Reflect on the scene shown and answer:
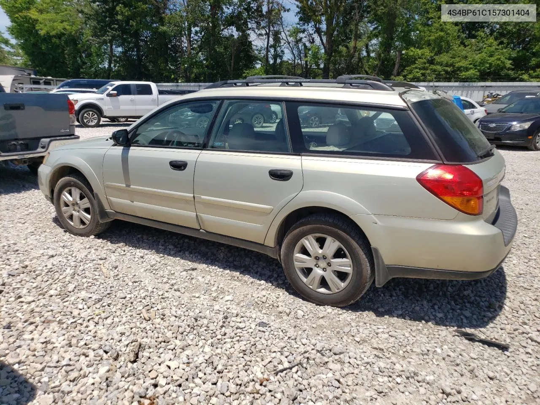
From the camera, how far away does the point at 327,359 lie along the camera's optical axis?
274cm

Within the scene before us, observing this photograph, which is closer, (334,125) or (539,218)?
(334,125)

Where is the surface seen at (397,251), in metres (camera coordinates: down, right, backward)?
(0.36, 0.94, -3.00)

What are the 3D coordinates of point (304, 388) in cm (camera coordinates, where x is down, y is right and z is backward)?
(114, 21, -250)

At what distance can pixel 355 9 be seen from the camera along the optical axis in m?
29.0

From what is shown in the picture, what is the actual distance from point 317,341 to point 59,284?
2.30 meters

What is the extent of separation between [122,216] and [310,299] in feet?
7.58

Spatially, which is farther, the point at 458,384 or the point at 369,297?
the point at 369,297

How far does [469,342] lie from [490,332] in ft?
0.81

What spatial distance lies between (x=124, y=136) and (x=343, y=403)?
10.7 ft

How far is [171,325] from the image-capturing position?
3070 millimetres

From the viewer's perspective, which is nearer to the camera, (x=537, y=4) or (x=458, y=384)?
(x=458, y=384)

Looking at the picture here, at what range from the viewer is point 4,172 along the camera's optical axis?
26.2 ft

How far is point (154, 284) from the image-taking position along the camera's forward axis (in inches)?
145

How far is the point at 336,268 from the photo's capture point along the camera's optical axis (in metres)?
3.24

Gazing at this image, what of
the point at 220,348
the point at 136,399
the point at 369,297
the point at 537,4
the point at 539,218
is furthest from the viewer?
the point at 537,4

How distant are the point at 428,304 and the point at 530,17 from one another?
32330 millimetres

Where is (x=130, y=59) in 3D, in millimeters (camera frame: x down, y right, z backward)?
(-12653, -12353, -36062)

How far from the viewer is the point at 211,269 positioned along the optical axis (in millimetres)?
4039

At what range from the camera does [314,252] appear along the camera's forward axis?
3.29 meters

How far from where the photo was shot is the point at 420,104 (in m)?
3.09

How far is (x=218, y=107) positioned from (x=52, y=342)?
7.73 ft

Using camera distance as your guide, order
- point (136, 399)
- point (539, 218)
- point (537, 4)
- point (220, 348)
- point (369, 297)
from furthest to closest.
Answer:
point (537, 4) → point (539, 218) → point (369, 297) → point (220, 348) → point (136, 399)
